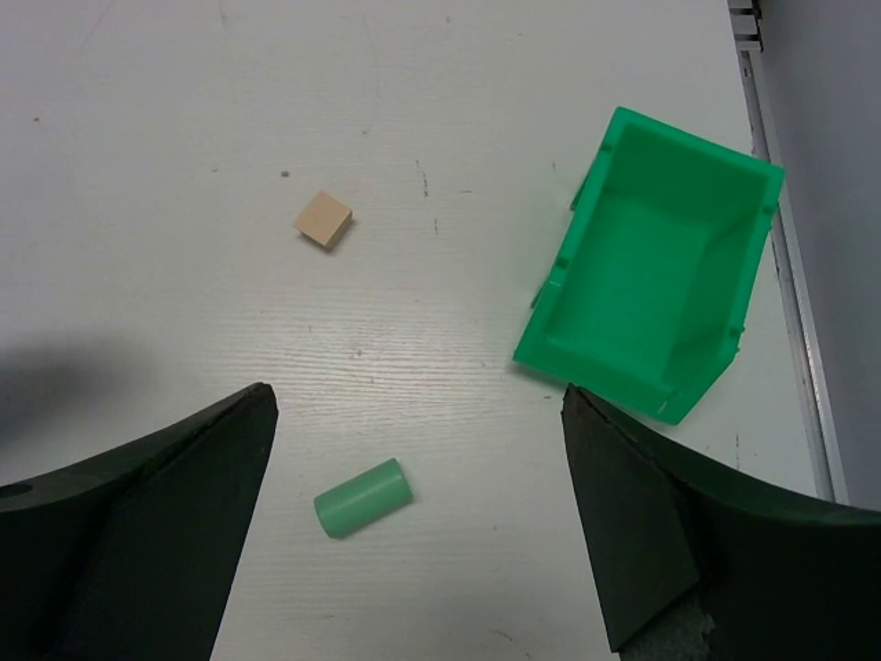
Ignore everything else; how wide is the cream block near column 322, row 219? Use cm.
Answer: My estimate is 3.4 centimeters.
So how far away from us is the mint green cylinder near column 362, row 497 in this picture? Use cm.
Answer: 34.8 centimeters or so.
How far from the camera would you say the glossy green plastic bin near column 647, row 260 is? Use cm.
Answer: The depth is 41.9 centimeters.
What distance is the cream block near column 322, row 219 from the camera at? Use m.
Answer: Approximately 0.400 meters.
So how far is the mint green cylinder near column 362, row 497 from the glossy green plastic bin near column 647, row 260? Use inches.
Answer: I get 10.9 inches.
